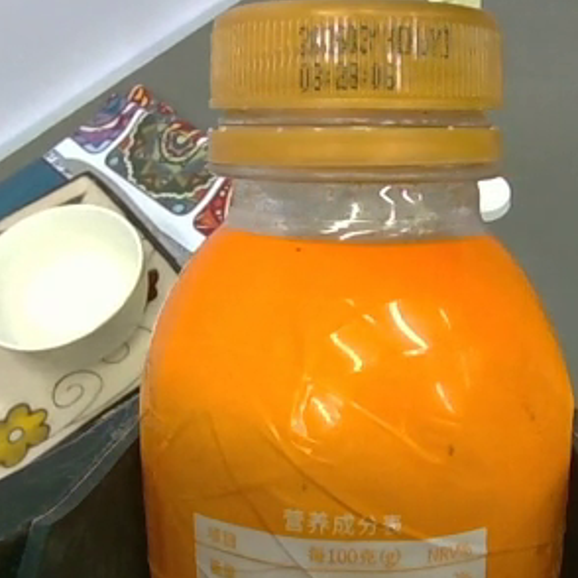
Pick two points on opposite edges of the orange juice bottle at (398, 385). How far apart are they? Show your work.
Physical size ≈ 5.5 cm
Endpoints: (144, 385), (569, 385)
Size in pixels = 569 − 144 = 425 px
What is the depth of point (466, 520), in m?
0.087
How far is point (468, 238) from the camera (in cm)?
9.8
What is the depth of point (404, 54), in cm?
8.8
